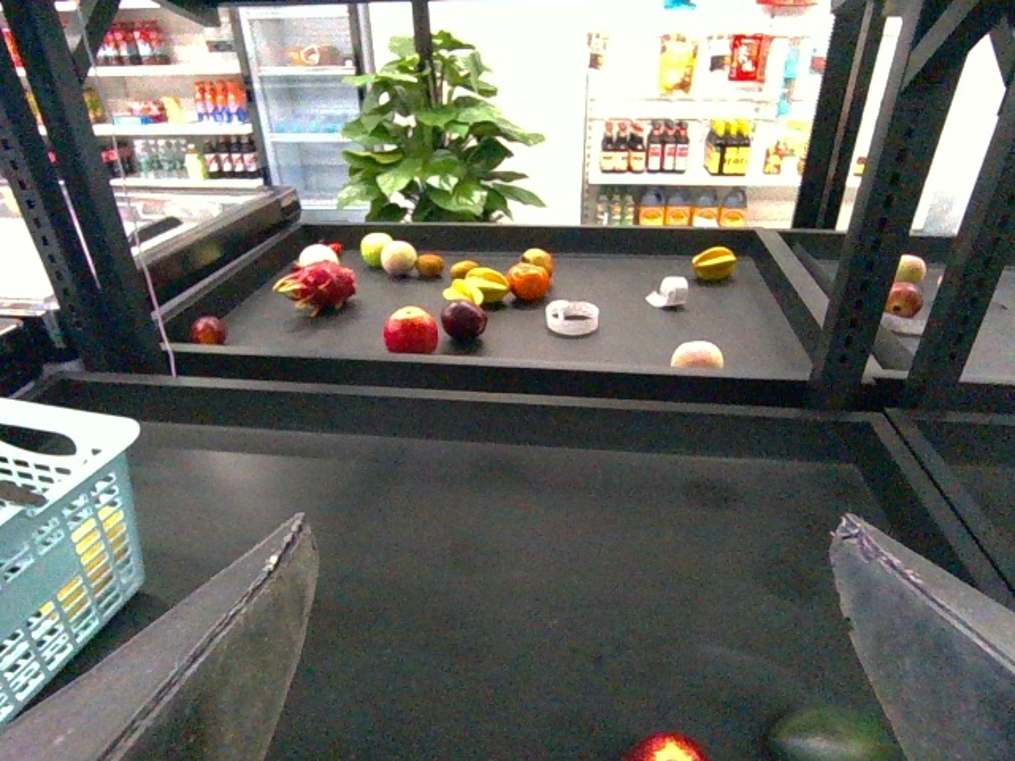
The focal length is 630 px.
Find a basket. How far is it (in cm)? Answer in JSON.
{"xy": [72, 569], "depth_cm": 52.7}
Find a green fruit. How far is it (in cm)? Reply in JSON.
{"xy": [812, 733], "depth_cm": 48.3}
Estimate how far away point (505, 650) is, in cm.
60.5
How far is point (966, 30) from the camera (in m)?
0.549
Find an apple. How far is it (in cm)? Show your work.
Pixel: (409, 328)
Edge pixels: (384, 329), (436, 329)
Apparent size = 436 − 384 = 52 px
Real size ≈ 8.9 cm
Depth = focal length × real size ÷ apparent size = 630 × 8.9 ÷ 52 = 107.8 cm
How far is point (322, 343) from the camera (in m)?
1.155
